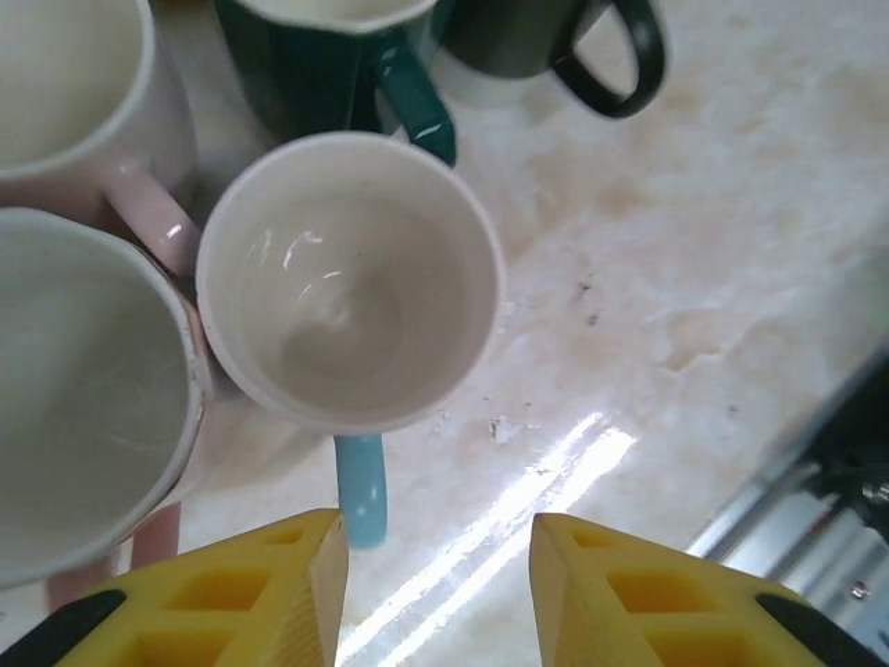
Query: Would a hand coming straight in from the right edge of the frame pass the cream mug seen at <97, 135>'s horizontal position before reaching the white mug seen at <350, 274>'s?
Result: no
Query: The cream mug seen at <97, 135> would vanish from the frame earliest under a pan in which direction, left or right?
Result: right
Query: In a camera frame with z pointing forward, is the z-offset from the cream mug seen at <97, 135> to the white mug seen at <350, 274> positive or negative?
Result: positive
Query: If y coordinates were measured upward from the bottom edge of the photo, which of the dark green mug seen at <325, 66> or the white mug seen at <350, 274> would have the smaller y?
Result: the white mug
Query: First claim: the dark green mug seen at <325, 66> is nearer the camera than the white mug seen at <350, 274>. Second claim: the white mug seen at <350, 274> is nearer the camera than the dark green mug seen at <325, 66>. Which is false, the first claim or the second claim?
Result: the second claim
